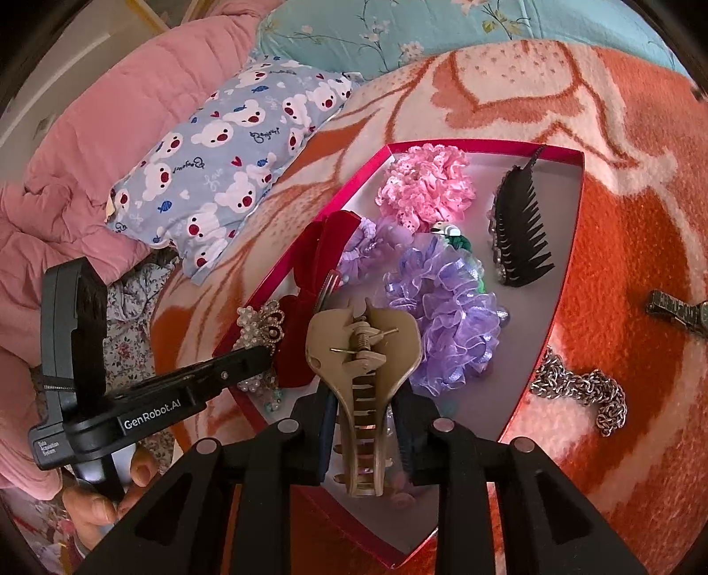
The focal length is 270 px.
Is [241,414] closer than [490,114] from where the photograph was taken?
Yes

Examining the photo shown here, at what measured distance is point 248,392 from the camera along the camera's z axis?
187mm

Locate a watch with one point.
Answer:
(677, 309)

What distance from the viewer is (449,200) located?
180mm

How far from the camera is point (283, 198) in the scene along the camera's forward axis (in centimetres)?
39.4

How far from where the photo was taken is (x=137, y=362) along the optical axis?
53.3 cm

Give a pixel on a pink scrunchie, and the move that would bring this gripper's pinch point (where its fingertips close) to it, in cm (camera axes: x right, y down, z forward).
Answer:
(424, 185), offset (4.7, -12.4, 5.7)

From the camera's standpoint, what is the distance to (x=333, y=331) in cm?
11.5

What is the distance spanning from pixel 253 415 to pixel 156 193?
0.427m

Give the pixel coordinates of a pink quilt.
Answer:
(89, 146)

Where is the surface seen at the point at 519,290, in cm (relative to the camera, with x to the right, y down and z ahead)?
(9.4, -0.8, 14.1)

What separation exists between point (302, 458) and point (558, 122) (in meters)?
0.370

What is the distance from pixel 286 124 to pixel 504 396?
20.93 inches

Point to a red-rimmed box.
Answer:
[566, 247]

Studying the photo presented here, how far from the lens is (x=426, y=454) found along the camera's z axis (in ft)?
0.232

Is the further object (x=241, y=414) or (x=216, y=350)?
(x=216, y=350)

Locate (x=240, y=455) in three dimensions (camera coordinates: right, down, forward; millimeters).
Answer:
(-37, 47, 69)

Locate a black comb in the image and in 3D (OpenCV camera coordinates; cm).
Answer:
(519, 230), at (9.7, -4.4, 14.2)

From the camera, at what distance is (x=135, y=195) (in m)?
0.338

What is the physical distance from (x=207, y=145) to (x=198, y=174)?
56 millimetres

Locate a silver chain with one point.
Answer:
[579,389]

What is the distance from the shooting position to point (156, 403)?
0.090 m

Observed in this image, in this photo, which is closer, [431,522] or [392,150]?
[431,522]
